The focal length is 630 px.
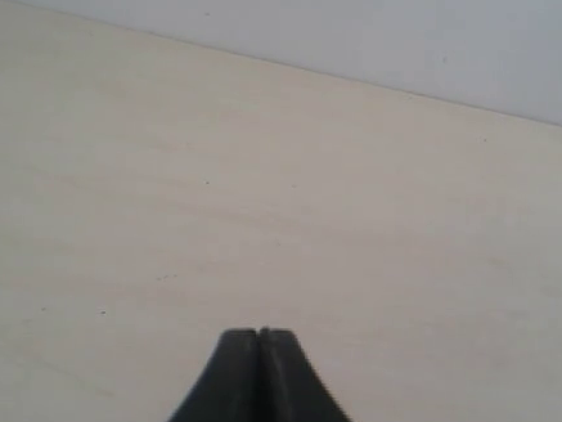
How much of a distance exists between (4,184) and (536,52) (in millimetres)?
535

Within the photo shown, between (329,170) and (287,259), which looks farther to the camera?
(329,170)

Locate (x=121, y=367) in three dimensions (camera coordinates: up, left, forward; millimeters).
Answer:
(-79, 81, 319)

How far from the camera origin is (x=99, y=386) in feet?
1.009

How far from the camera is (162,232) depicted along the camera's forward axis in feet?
1.341

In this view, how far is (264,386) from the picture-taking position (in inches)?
3.75

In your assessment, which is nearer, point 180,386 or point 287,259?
point 180,386

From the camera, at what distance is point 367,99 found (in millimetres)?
650

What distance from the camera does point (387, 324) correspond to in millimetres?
391

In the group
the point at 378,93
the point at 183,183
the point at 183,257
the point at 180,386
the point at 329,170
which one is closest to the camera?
the point at 180,386

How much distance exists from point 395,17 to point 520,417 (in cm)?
42.2

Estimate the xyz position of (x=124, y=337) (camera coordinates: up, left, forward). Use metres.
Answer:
(-0.067, 0.083, 0.334)

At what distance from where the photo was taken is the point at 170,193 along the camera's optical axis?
1.458 feet

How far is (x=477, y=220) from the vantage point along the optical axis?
51.3 centimetres

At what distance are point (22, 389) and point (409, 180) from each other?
351 millimetres

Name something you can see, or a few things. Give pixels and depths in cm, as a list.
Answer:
- bare table (41,184): 41.8 cm

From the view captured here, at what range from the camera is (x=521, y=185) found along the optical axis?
1.898 feet

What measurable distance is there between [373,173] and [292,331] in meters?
0.209
